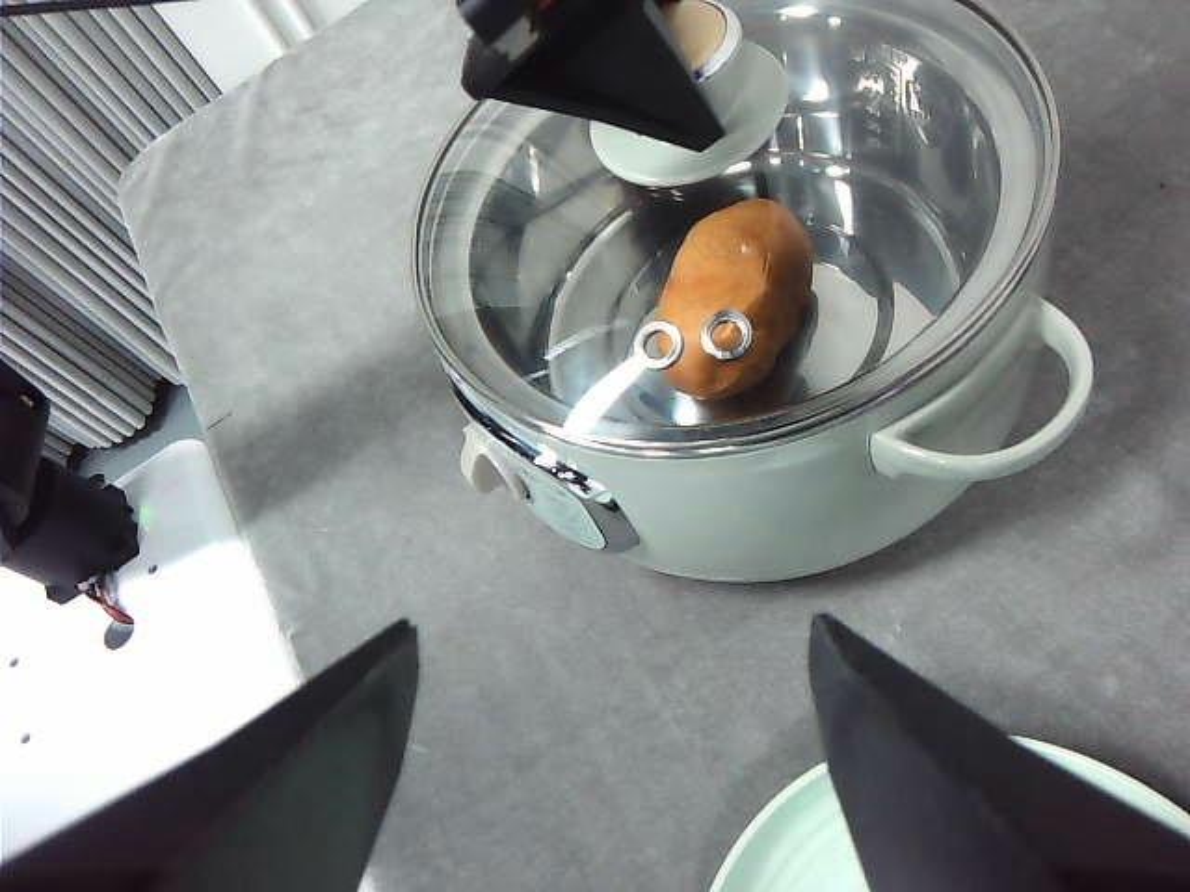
The plate seen at <794, 846> lands on which side, right or left, if the image is flipped side-to-side? -> Left
Suppose a robot drags the plate seen at <794, 846> a little to the right. Relative to the image, is that away from the centre or toward the centre? -> Away from the centre
